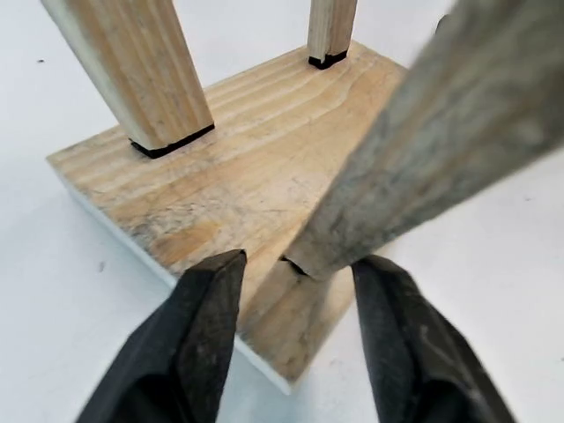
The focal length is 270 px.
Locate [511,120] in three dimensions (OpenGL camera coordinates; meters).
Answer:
(0.036, 0.018, -0.043)

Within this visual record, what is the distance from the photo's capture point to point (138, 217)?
12.4 centimetres

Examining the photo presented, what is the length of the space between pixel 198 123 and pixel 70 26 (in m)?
0.064

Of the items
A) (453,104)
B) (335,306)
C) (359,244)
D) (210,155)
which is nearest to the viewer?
(453,104)

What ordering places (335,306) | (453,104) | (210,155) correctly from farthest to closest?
(210,155), (335,306), (453,104)

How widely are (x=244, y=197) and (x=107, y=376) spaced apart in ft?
0.313

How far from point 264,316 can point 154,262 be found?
0.055 metres

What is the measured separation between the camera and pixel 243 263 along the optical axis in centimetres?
9.2

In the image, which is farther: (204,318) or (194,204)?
(194,204)

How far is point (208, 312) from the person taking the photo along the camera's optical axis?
6.7 cm

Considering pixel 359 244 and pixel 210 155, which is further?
pixel 210 155

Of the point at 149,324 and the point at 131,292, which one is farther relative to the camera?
the point at 131,292

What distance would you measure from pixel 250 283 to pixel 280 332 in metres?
0.023

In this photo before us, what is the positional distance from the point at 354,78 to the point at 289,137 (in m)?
0.088

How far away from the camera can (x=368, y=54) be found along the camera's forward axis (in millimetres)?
227

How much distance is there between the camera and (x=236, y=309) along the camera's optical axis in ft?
0.277

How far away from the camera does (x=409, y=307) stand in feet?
0.204

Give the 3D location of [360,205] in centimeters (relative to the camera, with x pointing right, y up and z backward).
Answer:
(1.7, 0.6, -6.6)

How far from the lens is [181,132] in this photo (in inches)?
5.75

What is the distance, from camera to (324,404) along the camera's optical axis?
4.22 inches

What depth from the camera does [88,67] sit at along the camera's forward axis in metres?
0.114

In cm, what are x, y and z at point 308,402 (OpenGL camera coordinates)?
(0.8, -6.8, -10.7)

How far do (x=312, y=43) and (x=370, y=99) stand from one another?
0.213 ft
